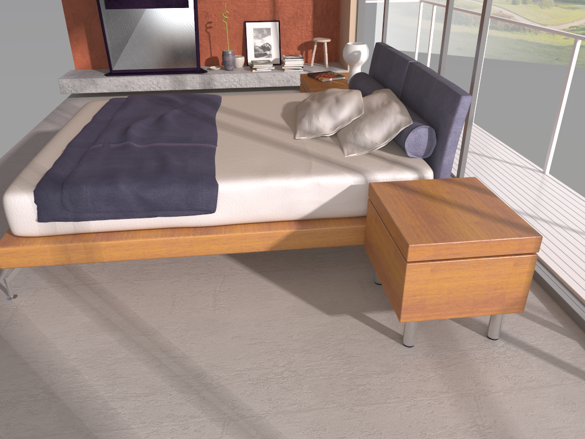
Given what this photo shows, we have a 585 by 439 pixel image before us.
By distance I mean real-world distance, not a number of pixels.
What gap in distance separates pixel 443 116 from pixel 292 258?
116 cm

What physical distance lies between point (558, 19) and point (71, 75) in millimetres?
19240

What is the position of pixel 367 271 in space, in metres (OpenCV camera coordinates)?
(0.42, 0.29, 2.85)

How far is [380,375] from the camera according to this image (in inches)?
84.5

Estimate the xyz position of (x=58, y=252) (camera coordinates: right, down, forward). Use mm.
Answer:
(-1180, 169, 2556)

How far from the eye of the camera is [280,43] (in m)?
6.75

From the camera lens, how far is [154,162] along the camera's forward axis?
2701 mm

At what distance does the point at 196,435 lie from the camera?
6.19 feet

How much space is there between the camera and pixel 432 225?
2137mm

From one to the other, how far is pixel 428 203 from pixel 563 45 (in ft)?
68.7

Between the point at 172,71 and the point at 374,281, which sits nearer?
the point at 374,281

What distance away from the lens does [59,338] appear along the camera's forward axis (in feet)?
7.76

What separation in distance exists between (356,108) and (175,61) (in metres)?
3.83

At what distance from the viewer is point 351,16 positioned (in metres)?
6.15

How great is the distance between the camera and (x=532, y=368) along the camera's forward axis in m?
2.17

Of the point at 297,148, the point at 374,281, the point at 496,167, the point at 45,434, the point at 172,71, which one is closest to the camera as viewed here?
the point at 45,434

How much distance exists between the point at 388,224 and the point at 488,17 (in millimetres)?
1804

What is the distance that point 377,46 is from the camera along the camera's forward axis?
398 cm

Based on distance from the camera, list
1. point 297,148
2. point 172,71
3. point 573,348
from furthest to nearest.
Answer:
point 172,71 > point 297,148 > point 573,348

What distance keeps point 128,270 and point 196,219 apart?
1.89 feet

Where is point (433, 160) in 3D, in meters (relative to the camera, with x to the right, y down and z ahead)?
(0.79, -0.33, 2.86)

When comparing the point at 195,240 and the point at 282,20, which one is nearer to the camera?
the point at 195,240

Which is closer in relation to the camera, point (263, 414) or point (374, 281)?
point (263, 414)
